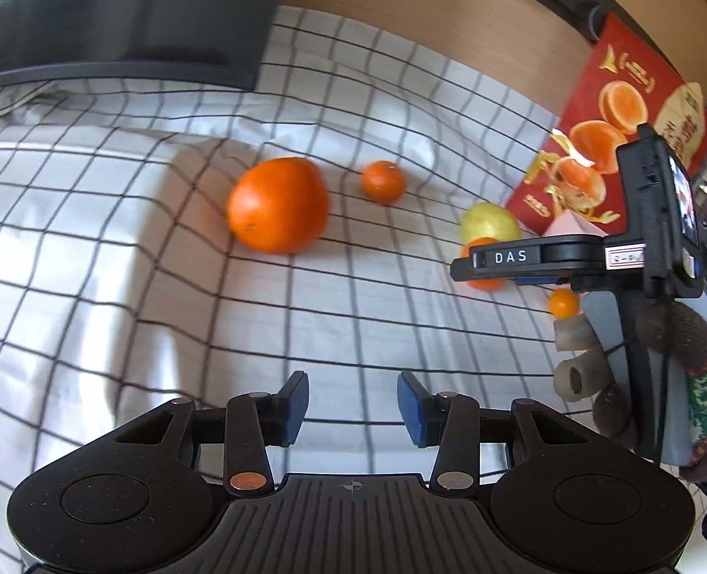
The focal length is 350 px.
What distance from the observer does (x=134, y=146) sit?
0.22 m

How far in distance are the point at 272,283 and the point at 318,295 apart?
0.110 feet

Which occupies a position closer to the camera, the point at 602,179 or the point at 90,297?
the point at 90,297

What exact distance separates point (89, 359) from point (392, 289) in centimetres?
22.0

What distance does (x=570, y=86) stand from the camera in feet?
1.25

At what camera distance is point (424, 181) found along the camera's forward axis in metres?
0.40

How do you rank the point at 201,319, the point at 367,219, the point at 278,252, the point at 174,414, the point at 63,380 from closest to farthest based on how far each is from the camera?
the point at 174,414 < the point at 63,380 < the point at 201,319 < the point at 278,252 < the point at 367,219

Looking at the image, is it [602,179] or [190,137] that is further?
[602,179]

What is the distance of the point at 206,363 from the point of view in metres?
0.18

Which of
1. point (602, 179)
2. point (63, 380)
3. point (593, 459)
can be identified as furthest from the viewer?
point (602, 179)

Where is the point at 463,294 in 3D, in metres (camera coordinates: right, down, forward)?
(0.099, 0.006, 0.306)

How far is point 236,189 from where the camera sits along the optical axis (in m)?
0.22

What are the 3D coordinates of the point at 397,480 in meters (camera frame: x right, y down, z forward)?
(0.009, 0.037, 0.060)

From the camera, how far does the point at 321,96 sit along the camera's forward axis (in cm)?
34.9

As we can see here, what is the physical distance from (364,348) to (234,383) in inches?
3.47

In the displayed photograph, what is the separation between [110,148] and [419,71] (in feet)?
1.18

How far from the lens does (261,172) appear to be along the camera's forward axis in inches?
8.75

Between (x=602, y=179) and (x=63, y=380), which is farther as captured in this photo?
(x=602, y=179)

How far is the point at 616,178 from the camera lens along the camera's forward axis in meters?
0.37

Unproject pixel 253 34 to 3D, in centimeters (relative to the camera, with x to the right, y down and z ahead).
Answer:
(-8.0, -20.5, 22.3)

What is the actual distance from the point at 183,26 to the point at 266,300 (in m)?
0.24

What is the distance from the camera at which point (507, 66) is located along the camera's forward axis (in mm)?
371

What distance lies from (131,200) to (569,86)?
55.7cm
